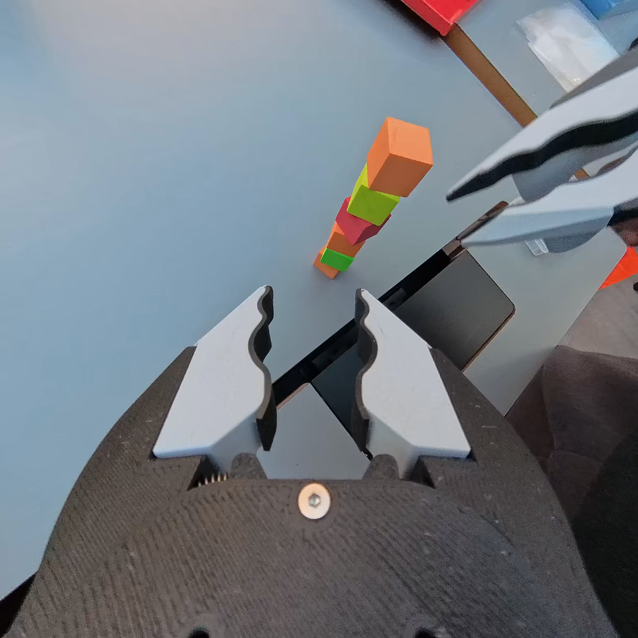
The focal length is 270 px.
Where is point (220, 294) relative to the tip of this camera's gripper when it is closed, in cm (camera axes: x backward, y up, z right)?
(-9.2, 0.8, -9.0)

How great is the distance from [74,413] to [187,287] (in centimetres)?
12.3

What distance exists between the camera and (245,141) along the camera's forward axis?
0.975 ft

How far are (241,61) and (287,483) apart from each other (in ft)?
1.48

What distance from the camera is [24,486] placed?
178 millimetres

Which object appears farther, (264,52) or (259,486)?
(264,52)

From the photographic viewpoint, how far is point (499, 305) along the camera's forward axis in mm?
321

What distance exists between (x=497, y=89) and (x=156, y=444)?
639mm

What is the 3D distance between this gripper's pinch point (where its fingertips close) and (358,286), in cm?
13.8

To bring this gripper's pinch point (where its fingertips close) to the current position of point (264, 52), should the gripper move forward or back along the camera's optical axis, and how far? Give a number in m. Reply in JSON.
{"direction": "forward", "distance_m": 0.188}

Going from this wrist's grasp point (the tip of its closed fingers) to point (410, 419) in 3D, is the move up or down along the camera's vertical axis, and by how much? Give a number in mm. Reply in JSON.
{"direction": "down", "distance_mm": 41}

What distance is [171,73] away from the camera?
29.7 centimetres

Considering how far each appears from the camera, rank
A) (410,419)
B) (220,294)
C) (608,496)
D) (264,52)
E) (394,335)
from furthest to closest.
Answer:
1. (264,52)
2. (220,294)
3. (608,496)
4. (394,335)
5. (410,419)

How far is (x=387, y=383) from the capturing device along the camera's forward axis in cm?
8.0

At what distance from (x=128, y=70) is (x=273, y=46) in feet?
0.59

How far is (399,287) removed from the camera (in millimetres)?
307

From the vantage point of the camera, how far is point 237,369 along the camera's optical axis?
0.277 ft

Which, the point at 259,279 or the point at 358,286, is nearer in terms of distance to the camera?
the point at 259,279

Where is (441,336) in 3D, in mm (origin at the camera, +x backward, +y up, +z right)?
(-290, -19, 133)

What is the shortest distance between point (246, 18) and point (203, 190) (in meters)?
0.28

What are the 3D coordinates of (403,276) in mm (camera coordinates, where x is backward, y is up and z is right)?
(-299, 47, 94)

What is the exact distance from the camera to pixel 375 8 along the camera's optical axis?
42.3 cm

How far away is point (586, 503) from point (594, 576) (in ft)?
0.20

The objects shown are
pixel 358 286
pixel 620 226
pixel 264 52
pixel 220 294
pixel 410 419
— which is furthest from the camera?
pixel 264 52

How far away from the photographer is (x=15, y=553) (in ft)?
0.55

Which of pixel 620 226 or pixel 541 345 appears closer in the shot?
pixel 620 226

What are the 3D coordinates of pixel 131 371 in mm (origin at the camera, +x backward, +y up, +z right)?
(-211, -42, -148)
